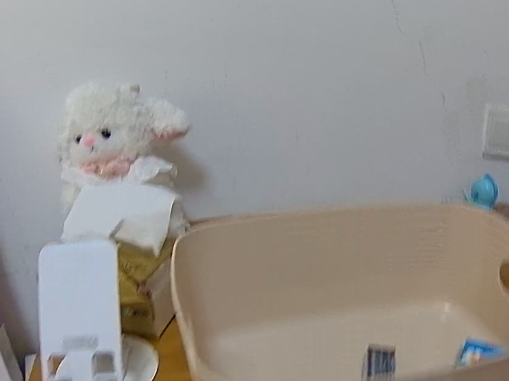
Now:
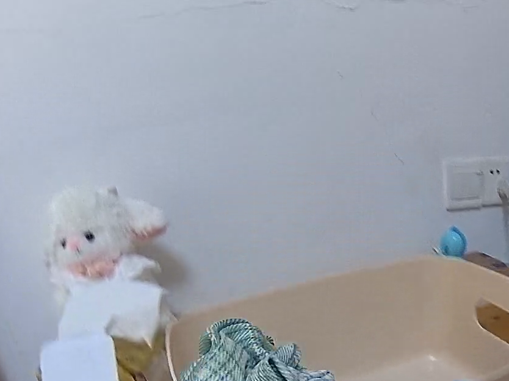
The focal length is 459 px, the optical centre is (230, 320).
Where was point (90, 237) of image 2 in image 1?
[106, 134]
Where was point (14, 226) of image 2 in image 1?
[29, 118]
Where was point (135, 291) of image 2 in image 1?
[147, 195]
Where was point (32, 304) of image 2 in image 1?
[41, 198]
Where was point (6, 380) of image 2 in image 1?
[8, 274]
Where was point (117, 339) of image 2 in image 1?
[122, 244]
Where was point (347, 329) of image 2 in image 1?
[364, 264]
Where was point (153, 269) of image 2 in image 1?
[169, 172]
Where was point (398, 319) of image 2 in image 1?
[418, 261]
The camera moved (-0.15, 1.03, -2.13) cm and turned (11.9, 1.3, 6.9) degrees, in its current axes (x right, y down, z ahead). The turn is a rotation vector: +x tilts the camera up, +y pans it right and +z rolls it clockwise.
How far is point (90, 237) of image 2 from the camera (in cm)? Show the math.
Match in image 1: (106, 134)
Lens distortion: too large to triangulate
Depth ≈ 51.0 cm
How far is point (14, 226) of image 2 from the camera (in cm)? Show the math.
Match in image 1: (29, 118)
Lens distortion: too large to triangulate
Depth ≈ 58.3 cm
